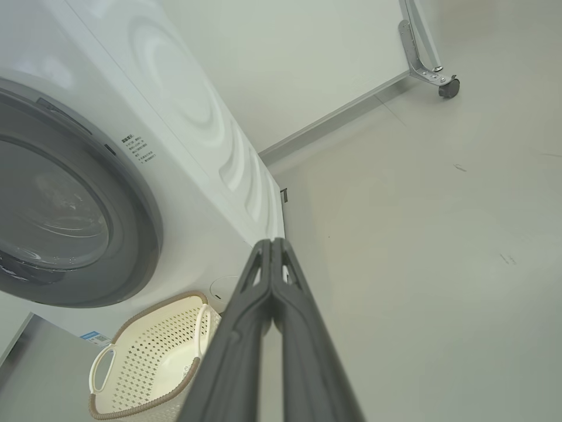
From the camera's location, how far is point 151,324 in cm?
69.1

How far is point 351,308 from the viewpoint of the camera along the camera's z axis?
569 mm

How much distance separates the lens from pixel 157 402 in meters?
0.47

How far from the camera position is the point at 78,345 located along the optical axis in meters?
1.02

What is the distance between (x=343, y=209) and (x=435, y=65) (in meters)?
0.68

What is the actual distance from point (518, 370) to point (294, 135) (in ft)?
3.08

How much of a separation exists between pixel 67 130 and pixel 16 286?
42.2cm

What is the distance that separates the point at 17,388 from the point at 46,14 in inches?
54.00

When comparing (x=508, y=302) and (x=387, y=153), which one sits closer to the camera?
(x=508, y=302)

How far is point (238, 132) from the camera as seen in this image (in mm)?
760

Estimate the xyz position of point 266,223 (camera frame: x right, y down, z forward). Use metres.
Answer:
(-0.033, 0.027, 0.689)

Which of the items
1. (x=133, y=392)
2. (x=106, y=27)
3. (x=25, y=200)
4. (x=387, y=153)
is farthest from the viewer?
(x=387, y=153)

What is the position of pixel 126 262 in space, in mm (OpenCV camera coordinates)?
(-285, 96, 528)

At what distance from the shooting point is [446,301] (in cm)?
49.0

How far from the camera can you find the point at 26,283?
0.57m

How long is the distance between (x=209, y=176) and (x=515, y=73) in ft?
3.03

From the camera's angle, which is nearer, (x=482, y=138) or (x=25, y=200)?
(x=25, y=200)

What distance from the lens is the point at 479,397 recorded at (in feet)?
1.25

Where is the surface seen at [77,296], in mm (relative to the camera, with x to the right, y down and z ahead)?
(-426, 180, 589)

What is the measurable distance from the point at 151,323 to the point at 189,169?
17.23 inches

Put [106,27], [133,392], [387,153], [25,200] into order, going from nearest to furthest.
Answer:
[106,27]
[25,200]
[133,392]
[387,153]

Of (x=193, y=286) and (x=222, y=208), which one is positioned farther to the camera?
(x=193, y=286)

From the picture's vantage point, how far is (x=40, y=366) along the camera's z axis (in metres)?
1.06
